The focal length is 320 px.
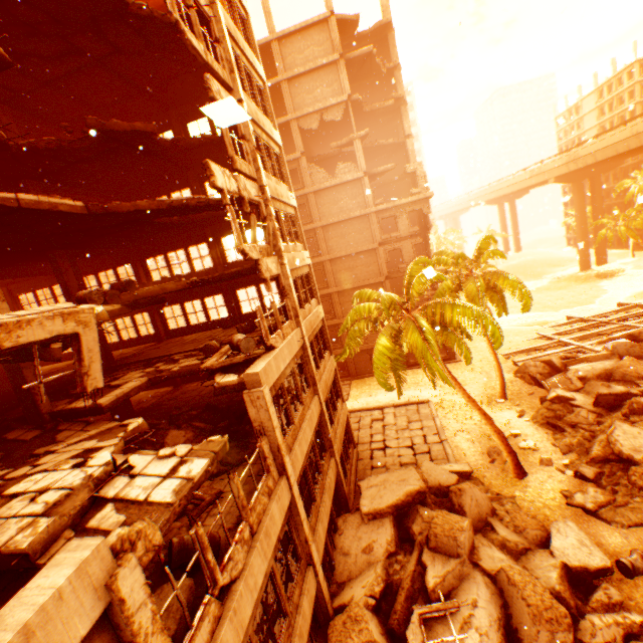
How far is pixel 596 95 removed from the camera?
62.2 metres

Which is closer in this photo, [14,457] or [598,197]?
[14,457]

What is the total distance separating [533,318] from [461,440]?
33517mm

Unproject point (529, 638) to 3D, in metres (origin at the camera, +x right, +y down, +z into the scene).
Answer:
(5.35, 8.13, 8.25)

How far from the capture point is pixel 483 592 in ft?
30.3

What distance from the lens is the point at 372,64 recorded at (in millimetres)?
27766

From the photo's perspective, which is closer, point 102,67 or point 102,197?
point 102,67

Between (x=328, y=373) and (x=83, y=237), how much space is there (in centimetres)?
1218

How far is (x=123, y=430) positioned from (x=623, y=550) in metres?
16.5

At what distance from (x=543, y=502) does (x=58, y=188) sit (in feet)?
83.7

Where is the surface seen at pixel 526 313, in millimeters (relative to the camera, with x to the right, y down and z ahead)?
(29976, -1099, 46906)

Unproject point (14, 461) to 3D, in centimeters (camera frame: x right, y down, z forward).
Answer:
(-785, 359, 823)

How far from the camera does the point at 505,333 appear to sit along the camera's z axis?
3531 centimetres

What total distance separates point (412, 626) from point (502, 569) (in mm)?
3111

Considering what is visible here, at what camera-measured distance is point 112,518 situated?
188 inches

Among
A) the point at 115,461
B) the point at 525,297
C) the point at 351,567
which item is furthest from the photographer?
the point at 525,297

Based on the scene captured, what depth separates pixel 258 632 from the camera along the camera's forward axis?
8.03m

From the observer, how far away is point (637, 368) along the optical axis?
63.5ft

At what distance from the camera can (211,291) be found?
1883 cm

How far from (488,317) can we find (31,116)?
2202cm

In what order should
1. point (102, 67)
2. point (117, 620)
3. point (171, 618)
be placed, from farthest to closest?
point (102, 67) → point (171, 618) → point (117, 620)

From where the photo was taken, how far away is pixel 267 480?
8125 millimetres

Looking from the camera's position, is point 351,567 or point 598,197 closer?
point 351,567
